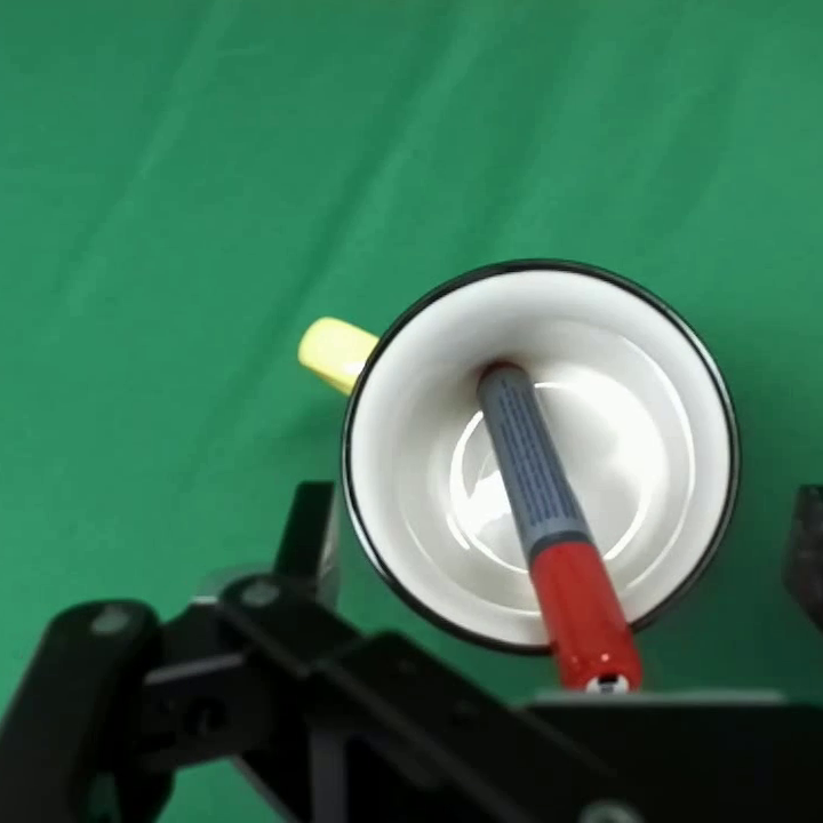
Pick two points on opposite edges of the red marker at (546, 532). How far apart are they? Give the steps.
Physical size ~ 1.5 cm
Edges: (521, 541), (585, 521)
Size in the image = sqrt((585 - 521)**2 + (541 - 521)**2) = 67 px
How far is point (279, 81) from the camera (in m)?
0.33
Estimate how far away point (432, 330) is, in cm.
20.9
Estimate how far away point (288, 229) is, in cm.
32.2
